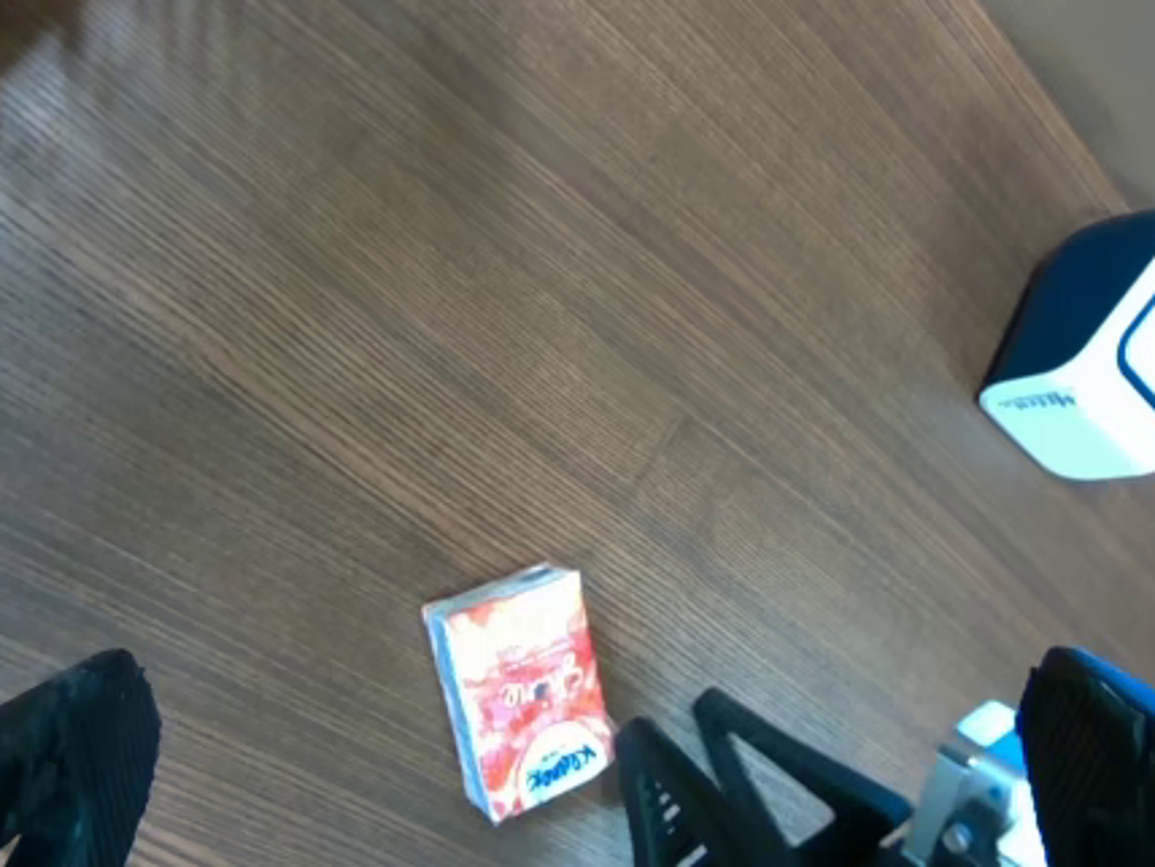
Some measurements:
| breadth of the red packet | 5.3 centimeters |
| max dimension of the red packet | 7.4 centimeters |
